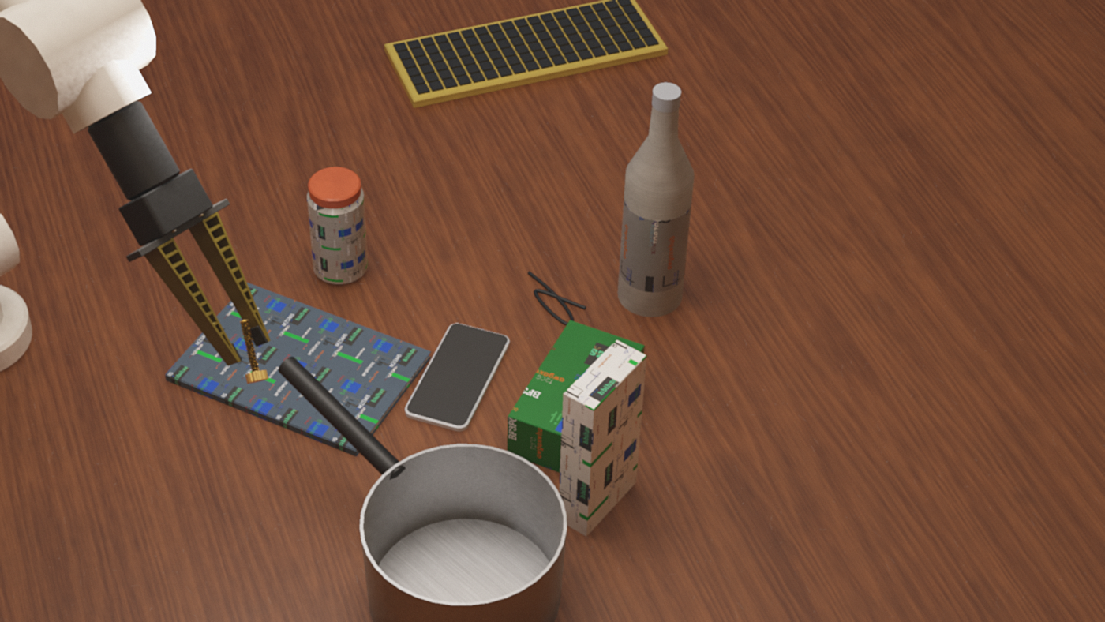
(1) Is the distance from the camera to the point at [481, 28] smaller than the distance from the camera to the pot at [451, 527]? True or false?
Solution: False
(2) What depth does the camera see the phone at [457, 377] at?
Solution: About 2.13 meters
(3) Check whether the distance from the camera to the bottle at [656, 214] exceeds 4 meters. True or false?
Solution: False
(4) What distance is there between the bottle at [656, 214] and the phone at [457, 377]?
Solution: About 0.29 meters
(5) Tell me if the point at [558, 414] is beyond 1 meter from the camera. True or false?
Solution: True
